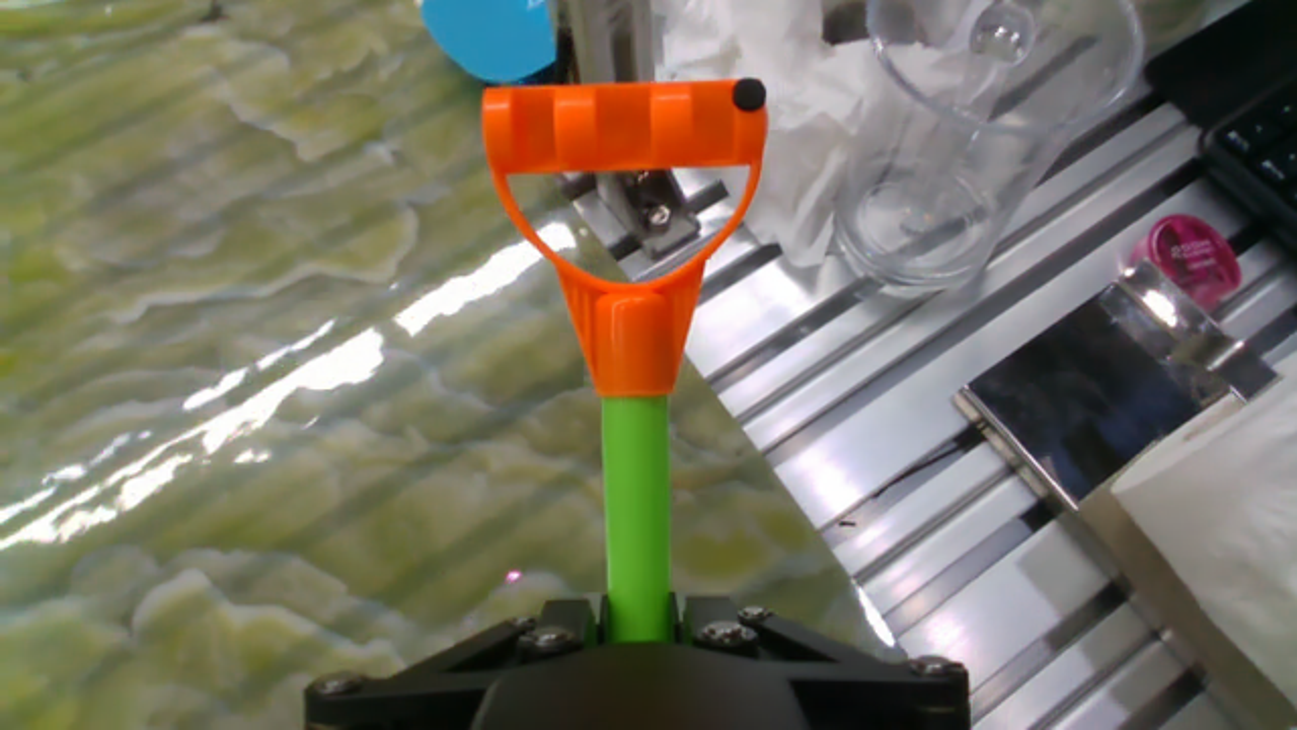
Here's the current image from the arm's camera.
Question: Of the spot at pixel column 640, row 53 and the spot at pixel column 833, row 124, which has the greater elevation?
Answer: the spot at pixel column 640, row 53

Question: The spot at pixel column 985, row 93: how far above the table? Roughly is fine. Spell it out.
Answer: two inches

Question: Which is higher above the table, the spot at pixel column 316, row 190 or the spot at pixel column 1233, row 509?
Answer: the spot at pixel column 1233, row 509

